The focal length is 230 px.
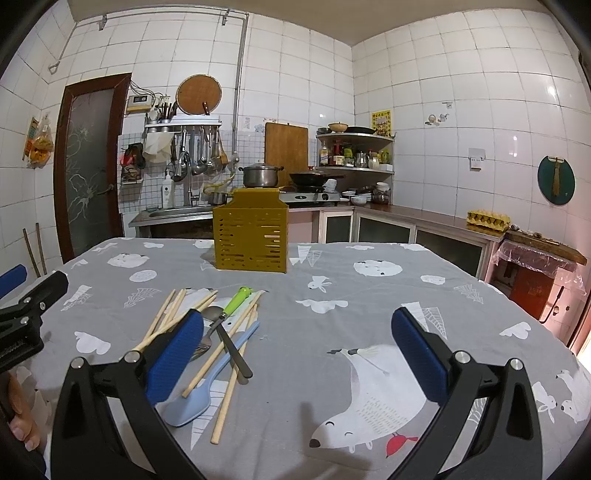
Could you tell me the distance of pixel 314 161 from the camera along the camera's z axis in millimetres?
2099

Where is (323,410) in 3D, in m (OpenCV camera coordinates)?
(0.023, 0.146, 0.156)

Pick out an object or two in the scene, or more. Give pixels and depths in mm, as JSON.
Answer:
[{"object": "yellow slotted utensil holder", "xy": [251, 236], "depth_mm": 447}, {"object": "pale blue spatula", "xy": [207, 388], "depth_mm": 171}, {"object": "green-handled utensil", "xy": [236, 303], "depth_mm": 322}]

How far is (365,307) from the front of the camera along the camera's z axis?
328mm

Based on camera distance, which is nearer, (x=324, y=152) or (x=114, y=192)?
(x=114, y=192)

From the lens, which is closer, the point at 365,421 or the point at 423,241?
the point at 365,421

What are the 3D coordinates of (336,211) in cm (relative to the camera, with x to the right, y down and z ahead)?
(29.4, -22.6, 163.0)

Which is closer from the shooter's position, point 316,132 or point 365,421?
point 365,421

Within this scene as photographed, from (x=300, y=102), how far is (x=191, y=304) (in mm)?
2115

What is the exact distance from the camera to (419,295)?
35.4 centimetres

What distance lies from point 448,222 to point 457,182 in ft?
1.704

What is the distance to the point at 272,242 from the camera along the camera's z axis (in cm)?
44.9

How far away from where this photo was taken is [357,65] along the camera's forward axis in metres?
1.995

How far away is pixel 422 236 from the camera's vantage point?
125.2 centimetres

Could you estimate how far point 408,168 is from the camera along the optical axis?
1.817 metres

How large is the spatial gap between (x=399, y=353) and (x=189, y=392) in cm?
22.7

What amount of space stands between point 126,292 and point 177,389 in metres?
0.253

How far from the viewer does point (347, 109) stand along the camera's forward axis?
85.08 inches
